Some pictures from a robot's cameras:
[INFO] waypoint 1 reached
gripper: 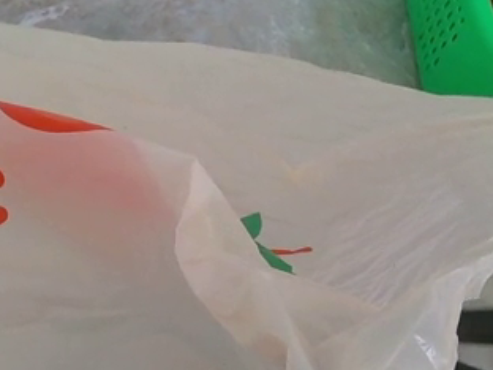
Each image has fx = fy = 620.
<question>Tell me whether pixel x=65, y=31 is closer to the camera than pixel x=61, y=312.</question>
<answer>No</answer>
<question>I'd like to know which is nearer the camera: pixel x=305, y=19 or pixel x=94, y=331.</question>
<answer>Pixel x=94, y=331</answer>
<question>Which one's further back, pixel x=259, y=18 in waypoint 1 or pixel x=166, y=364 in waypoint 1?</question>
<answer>Pixel x=259, y=18 in waypoint 1</answer>
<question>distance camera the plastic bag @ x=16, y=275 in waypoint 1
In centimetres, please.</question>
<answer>About 26.2cm</answer>
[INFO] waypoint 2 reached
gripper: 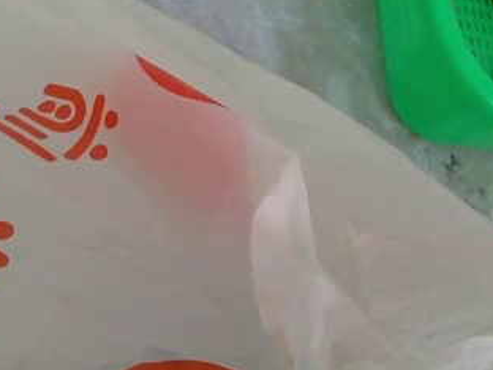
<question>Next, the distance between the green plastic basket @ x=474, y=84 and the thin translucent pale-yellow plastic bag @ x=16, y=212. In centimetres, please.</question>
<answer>About 20.9cm</answer>
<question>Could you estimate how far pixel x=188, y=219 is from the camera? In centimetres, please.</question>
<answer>About 28.6cm</answer>
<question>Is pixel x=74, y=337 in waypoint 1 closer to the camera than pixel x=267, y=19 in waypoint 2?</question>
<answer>Yes</answer>
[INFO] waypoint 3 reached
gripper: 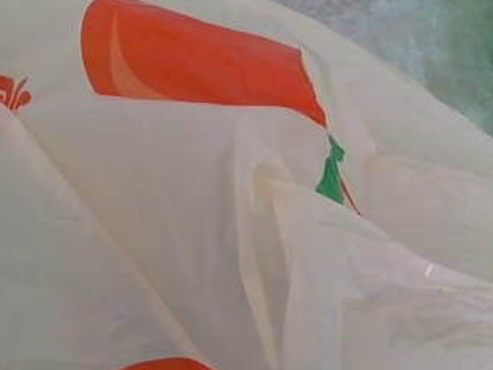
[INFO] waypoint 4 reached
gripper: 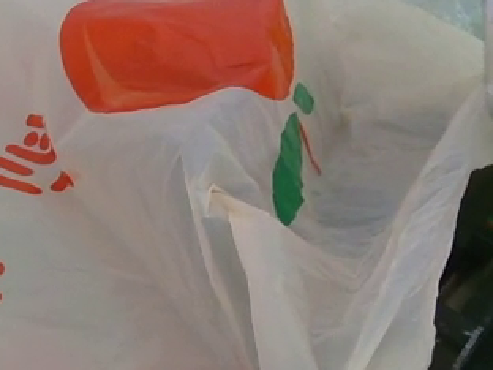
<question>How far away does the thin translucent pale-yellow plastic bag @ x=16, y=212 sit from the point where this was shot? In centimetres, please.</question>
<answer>About 21.1cm</answer>
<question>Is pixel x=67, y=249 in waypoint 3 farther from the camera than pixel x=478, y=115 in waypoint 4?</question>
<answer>Yes</answer>
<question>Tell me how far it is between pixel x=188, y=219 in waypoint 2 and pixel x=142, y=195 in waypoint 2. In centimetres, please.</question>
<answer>About 2.3cm</answer>
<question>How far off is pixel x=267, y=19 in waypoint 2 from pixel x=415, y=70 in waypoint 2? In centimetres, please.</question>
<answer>About 9.1cm</answer>
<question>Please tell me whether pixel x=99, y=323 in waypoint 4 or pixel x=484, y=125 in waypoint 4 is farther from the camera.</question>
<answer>Pixel x=99, y=323 in waypoint 4</answer>
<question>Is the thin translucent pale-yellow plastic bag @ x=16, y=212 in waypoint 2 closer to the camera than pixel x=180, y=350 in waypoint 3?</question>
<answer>No</answer>
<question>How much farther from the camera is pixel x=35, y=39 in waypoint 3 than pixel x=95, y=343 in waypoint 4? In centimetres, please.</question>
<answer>6.6cm</answer>
